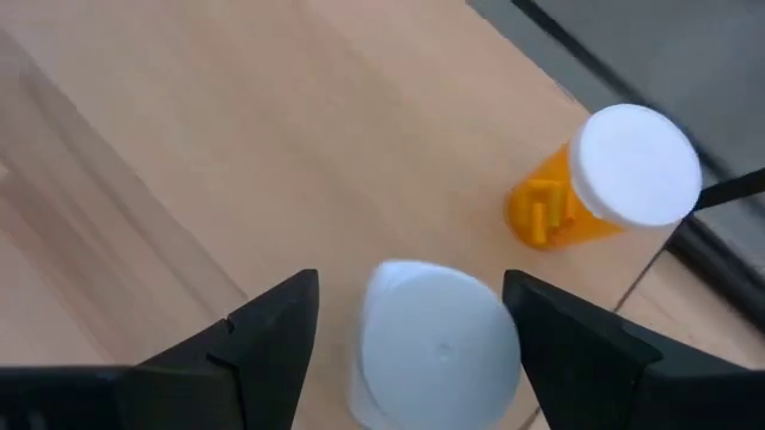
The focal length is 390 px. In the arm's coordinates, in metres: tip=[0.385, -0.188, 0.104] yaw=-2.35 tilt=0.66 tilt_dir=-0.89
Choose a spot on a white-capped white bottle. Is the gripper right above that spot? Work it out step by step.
White-capped white bottle: at (436, 341)
Spot straight below the gripper: (417, 281)
Gap right in the picture ≈ 0.001 m
Gap up in the picture ≈ -0.016 m
Picture right, in the arm's axes = (cos(yaw), sin(yaw)) = (cos(-2.35), sin(-2.35)) = (-0.703, -0.711)
Picture up, in the arm's axes = (-sin(yaw), cos(yaw)) = (0.711, -0.703)
Move = gap right × picture right + gap up × picture up = 0.001 × (-0.703, -0.711) + (-0.016) × (0.711, -0.703) = (-0.012, 0.011) m
Target = tip + move = (0.385, -0.188) + (-0.012, 0.011) = (0.373, -0.177) m
Distance to move = √((-0.012)² + 0.011²) = 0.016 m
Lined up (within 0.02 m)? 0.016 < 0.02, so yes
